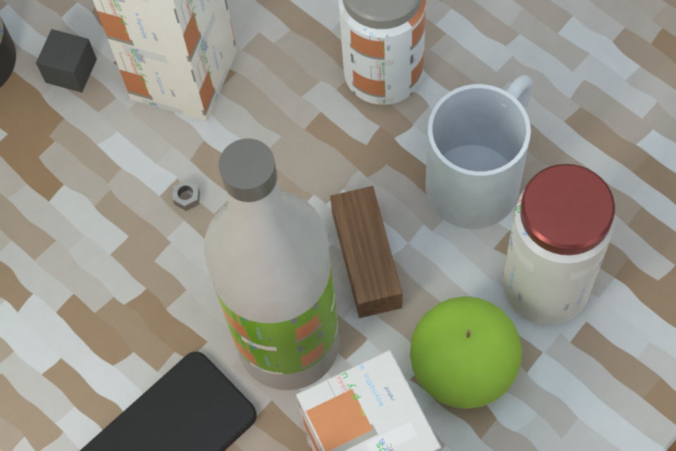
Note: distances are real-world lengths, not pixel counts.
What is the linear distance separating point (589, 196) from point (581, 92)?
0.22 metres

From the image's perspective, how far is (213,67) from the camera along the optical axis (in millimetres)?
1048

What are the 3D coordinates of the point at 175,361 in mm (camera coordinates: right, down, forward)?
(-119, 100, 1000)

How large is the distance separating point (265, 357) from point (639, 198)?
0.32m

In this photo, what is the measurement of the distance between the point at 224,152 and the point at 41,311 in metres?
0.35

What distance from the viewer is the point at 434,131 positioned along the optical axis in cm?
99.1

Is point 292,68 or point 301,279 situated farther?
point 292,68

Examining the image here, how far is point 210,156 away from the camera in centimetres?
106.5

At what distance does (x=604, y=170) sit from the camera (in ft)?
3.43

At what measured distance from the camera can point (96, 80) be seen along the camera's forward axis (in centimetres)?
109.6

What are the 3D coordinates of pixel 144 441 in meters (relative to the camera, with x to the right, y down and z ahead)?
(-0.138, 0.154, 0.970)

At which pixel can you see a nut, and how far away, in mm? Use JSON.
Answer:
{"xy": [182, 189], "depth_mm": 1049}

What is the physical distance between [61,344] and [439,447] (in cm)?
32.3

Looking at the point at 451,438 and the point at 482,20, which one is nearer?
the point at 451,438

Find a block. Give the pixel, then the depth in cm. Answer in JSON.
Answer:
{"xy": [366, 251], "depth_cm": 99.4}

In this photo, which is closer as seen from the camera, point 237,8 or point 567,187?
point 567,187

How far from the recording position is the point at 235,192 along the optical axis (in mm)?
728

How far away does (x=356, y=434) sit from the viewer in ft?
2.75

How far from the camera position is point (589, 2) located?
110.5 centimetres
